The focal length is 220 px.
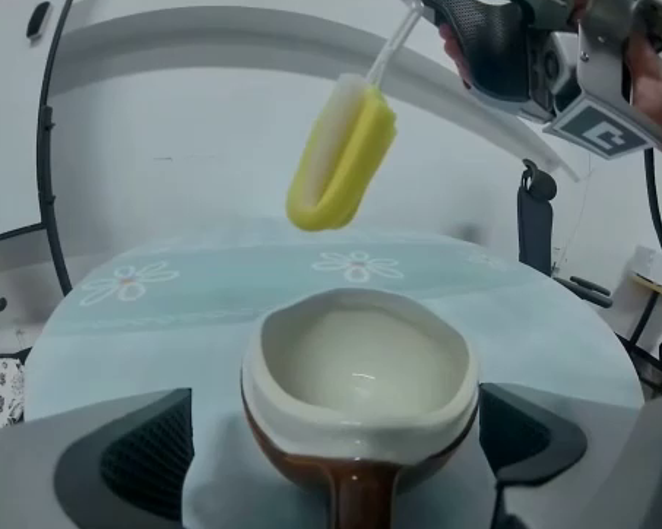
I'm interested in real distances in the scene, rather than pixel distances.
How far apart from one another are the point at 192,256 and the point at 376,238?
1.502 feet

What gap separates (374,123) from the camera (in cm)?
9.8

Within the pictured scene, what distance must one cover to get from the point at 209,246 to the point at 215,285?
0.223m

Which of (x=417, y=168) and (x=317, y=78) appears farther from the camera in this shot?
(x=417, y=168)

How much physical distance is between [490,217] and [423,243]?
121.0cm

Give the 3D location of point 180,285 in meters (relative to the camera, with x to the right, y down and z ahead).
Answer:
(-0.204, 0.026, 0.268)

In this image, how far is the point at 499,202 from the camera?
54.56 inches

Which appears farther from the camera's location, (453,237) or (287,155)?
(453,237)

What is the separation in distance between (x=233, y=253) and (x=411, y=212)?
995mm

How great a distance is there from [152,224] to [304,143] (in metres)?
0.697

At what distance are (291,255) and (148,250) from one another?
323mm

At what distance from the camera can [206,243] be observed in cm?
48.1

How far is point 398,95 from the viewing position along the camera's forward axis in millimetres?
918

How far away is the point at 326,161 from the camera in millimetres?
109

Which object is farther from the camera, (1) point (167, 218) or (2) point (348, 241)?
(1) point (167, 218)

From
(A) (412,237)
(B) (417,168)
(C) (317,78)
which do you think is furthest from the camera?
(B) (417,168)

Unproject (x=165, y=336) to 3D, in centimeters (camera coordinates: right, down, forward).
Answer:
(-15.1, 6.3, 17.0)

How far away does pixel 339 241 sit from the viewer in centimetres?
55.4

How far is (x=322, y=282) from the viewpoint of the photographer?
0.312 metres

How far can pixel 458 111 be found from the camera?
1.052 meters

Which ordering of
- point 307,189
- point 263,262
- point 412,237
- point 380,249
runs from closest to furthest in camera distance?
point 307,189 → point 263,262 → point 380,249 → point 412,237

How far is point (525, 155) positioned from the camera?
137.3 cm

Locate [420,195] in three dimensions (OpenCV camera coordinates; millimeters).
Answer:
(481, -387, 1129)
